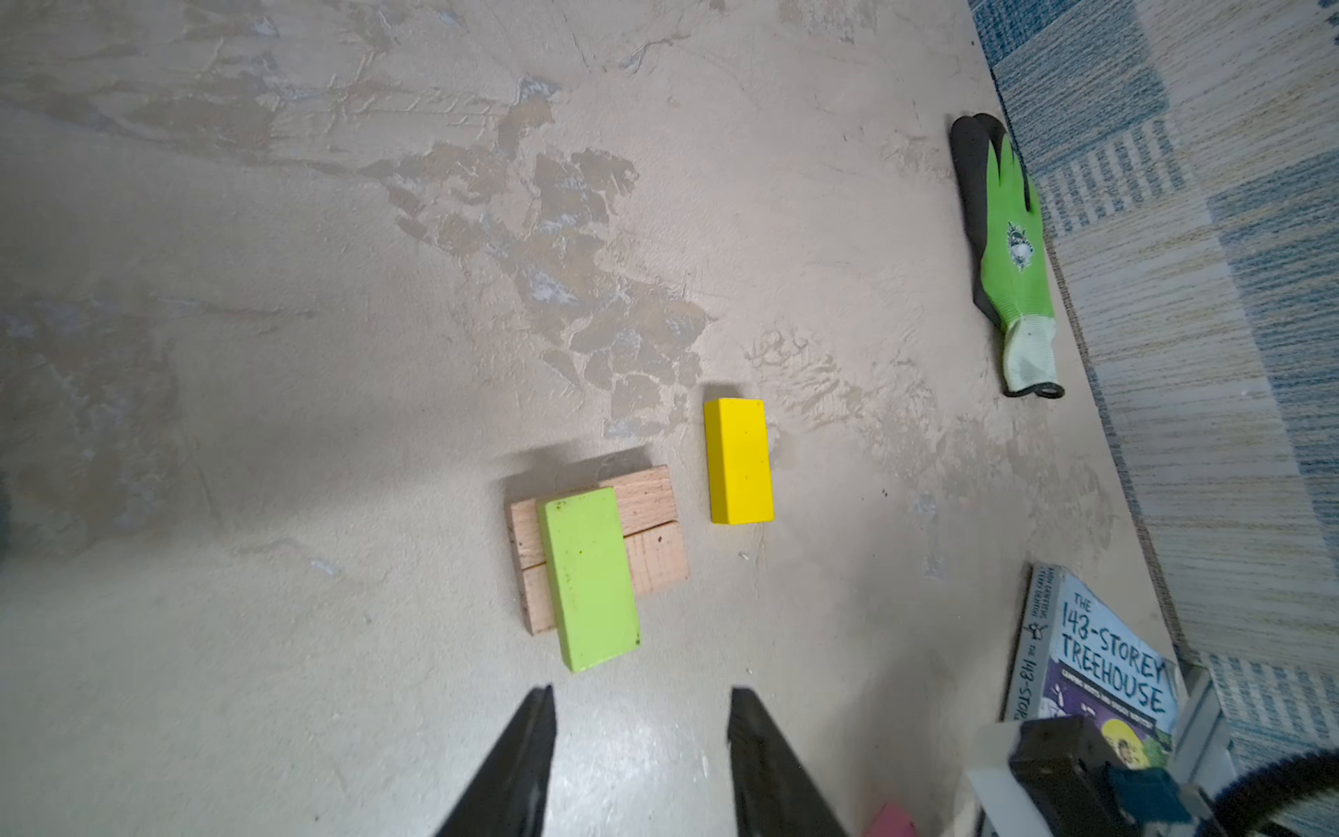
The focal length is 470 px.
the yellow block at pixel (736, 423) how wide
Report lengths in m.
I'd say 0.033 m.
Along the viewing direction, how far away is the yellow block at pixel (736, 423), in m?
Estimated at 0.245 m.
